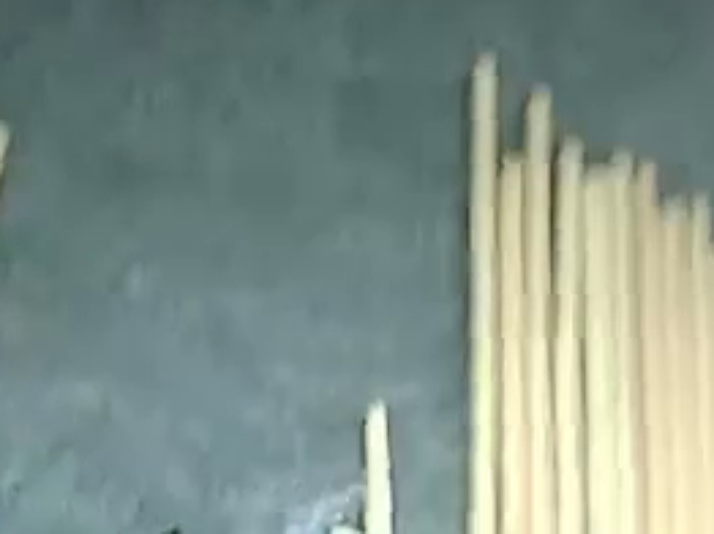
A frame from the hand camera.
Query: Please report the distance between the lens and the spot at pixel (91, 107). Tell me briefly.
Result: Roughly 31.4 centimeters from the viewpoint.
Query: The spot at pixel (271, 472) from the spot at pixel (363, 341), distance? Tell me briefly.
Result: About 3.8 centimeters apart.
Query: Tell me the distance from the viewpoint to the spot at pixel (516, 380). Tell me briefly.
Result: Roughly 28.3 centimeters.
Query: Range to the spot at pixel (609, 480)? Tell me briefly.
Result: Maybe 27.8 centimeters.
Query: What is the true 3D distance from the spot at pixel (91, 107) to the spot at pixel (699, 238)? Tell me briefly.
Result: Roughly 15.1 centimeters.
